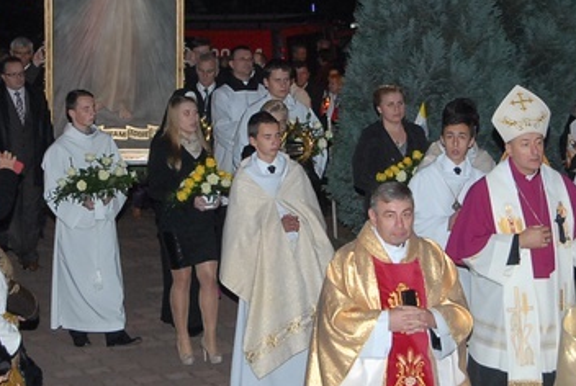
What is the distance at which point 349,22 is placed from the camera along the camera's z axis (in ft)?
95.9

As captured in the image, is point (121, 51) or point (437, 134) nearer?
point (437, 134)

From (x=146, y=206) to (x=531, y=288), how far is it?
9.60 metres

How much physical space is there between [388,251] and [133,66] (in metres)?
8.79

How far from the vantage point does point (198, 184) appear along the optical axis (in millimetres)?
10503

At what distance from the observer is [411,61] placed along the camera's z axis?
12.5m

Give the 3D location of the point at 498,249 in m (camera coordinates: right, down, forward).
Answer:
(1.19, 0.32, 8.43)

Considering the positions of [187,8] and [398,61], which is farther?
[187,8]

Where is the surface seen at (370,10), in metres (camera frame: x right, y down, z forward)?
(0.71, -1.58, 12.75)

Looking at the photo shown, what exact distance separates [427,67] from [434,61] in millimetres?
83

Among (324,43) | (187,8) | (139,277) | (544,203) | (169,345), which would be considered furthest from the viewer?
(187,8)

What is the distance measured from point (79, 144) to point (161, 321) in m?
1.77

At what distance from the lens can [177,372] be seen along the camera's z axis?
423 inches

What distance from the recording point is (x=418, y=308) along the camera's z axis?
7.17 m

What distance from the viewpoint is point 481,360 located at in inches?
340

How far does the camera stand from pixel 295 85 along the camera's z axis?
1480 centimetres

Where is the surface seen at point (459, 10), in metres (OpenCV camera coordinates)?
(1.45, -1.54, 12.49)

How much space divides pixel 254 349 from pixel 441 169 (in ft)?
5.44

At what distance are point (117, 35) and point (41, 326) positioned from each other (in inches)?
171

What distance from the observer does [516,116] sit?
28.2 feet

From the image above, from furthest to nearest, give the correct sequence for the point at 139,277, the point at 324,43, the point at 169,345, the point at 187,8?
the point at 187,8
the point at 324,43
the point at 139,277
the point at 169,345

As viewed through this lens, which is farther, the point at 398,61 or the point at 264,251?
the point at 398,61

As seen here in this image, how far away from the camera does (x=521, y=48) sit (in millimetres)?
14043
